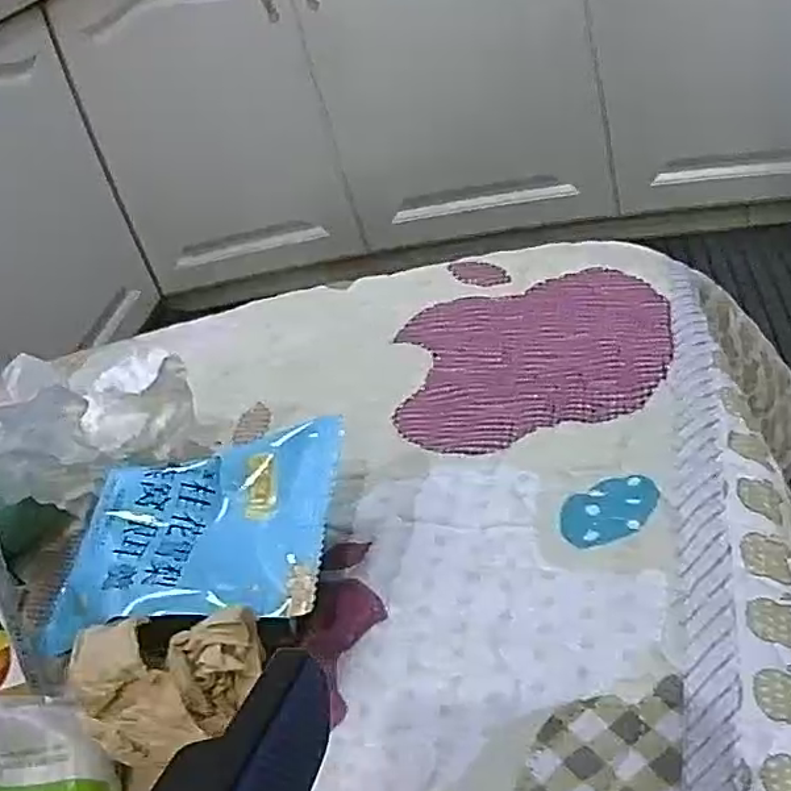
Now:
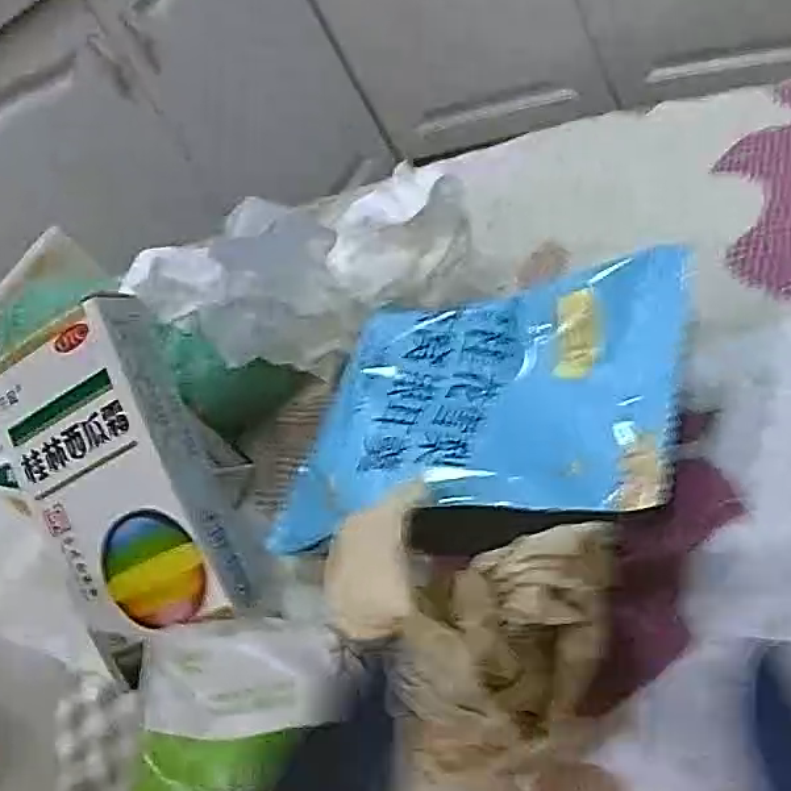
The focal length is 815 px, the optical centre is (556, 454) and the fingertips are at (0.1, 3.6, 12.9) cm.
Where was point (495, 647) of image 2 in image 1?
[193, 689]
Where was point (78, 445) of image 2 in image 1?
out of view
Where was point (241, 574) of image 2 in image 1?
[29, 661]
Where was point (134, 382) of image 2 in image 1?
out of view
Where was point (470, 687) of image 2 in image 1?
[176, 712]
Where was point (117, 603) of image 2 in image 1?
out of view
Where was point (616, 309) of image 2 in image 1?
[288, 469]
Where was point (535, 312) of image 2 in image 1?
[230, 469]
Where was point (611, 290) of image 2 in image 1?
[286, 453]
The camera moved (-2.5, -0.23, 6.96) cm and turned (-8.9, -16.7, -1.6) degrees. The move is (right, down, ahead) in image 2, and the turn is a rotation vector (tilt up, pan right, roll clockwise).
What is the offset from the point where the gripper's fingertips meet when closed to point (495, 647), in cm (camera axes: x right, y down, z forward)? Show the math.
Same point in image 1: (193, 689)
Lens distortion: too large to triangulate
Depth by eye ~ 15.2 cm
Right of the camera = (x - centre x) * depth / focal length = (495 - 556) * 15.2 / 815 = -1.1 cm
Down from the camera = (y - centre y) * depth / focal length = (647 - 454) * 15.2 / 815 = 3.6 cm
From the fingertips = (right, down, depth) - fingertips = (-1.1, 3.6, 15.2) - (0.1, 3.6, 12.9) = (-1.2, 0.0, 2.3) cm
Between the fingers? no
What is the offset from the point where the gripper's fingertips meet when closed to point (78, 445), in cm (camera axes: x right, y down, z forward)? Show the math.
Same point in image 1: out of view, so can't triangulate
Depth by eye ~ 19.3 cm
Right of the camera ~ -12.9 cm
Down from the camera ~ -0.3 cm
From the fingertips = (right, down, depth) - fingertips = (-12.9, -0.3, 19.3) - (0.1, 3.6, 12.9) = (-13.0, -3.9, 6.4) cm
Between the fingers? no
